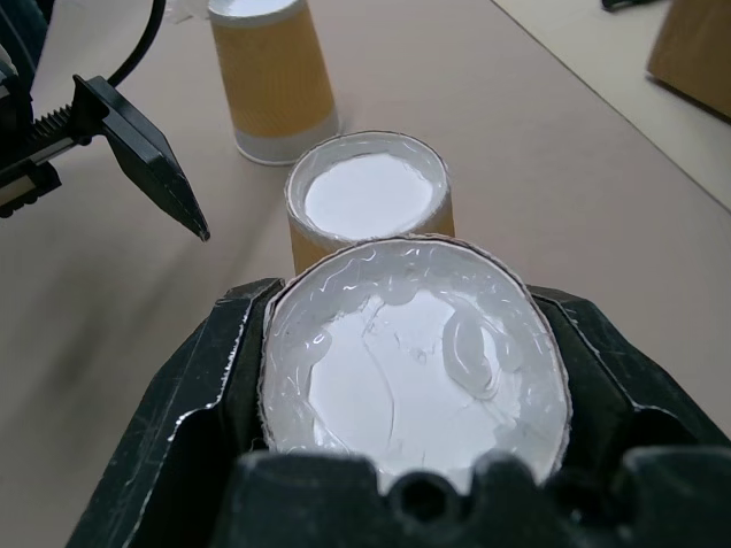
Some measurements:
Question: Which one is less deep in the scene, the spot at <381, 417> or the spot at <43, 155>?
Answer: That's the spot at <381, 417>.

Question: What's the distance from my viewpoint to the spot at <309, 225>? (in centimetres)
Answer: About 13.8 cm from the camera.

Question: how far past the spot at <397, 350> is the spot at <75, 336>, depth-wise
(in centimetres)
Answer: Looks like 14.0 cm.

Question: Report the depth value at the spot at <260, 24>. (in centimetres)
Answer: 22.6 cm.

Question: please estimate depth for the spot at <295, 47>
(in centimetres)
Answer: Maybe 24.2 cm.

